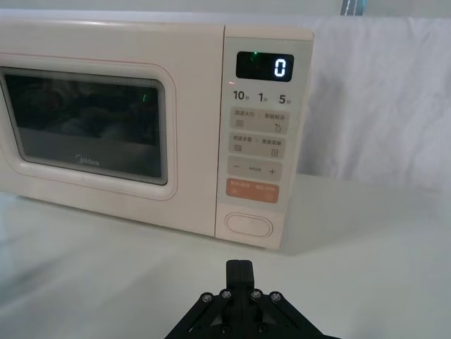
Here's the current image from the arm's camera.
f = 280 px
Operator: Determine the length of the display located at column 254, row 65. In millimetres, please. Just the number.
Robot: 53
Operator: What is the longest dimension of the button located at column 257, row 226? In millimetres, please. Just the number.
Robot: 57
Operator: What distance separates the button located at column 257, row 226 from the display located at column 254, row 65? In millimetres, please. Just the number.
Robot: 178
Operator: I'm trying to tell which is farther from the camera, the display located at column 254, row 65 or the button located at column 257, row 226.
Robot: button
